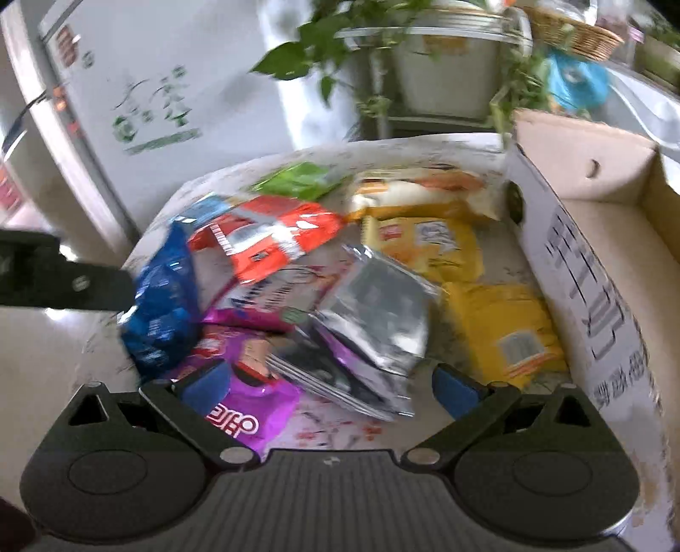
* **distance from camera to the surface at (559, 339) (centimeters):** 15.1
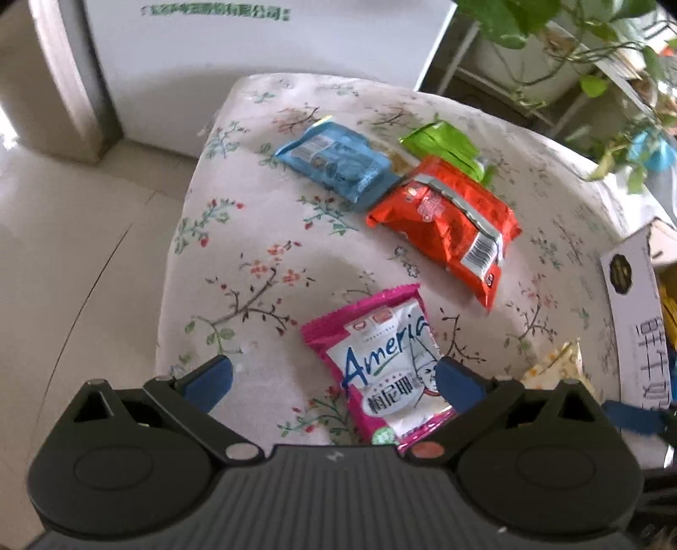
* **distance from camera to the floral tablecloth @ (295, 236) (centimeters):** 19.3
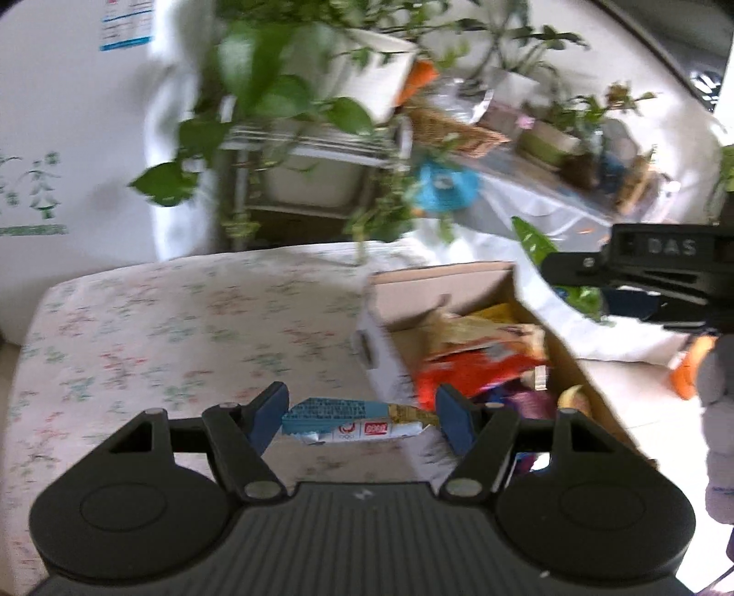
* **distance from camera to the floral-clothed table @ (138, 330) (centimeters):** 30.3
